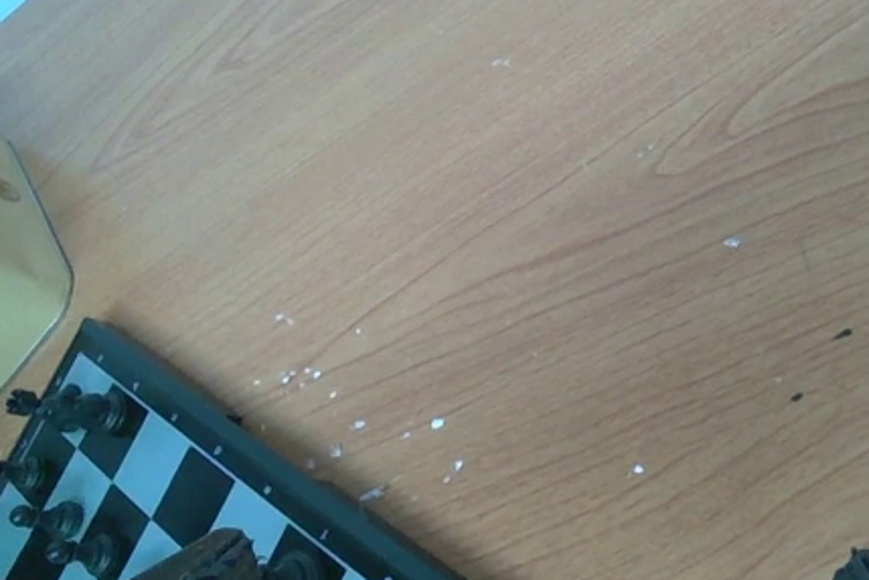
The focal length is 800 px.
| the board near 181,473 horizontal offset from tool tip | 14.2cm to the left |
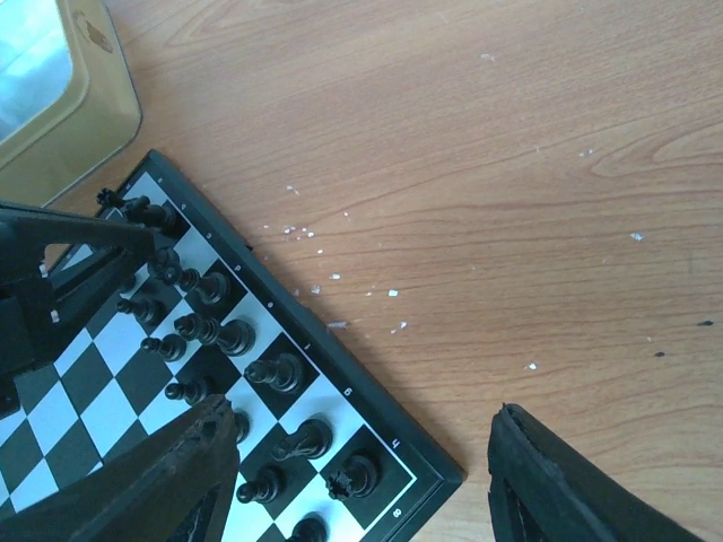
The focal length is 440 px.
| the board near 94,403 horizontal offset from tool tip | 16.1cm to the left |
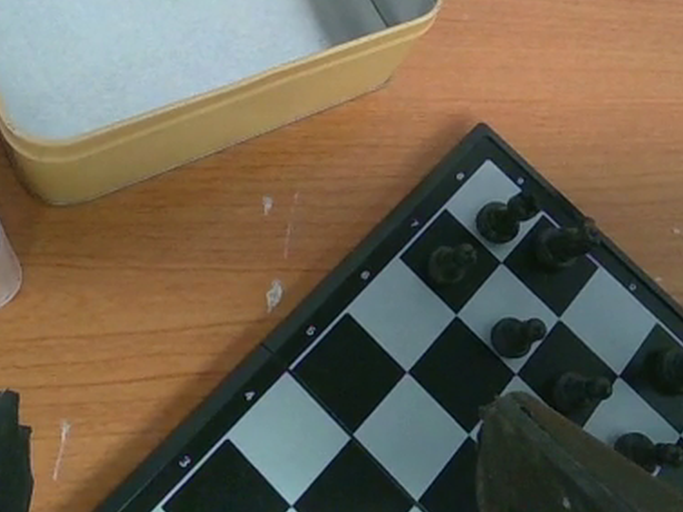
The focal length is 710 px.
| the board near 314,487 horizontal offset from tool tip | 2.1cm to the right |
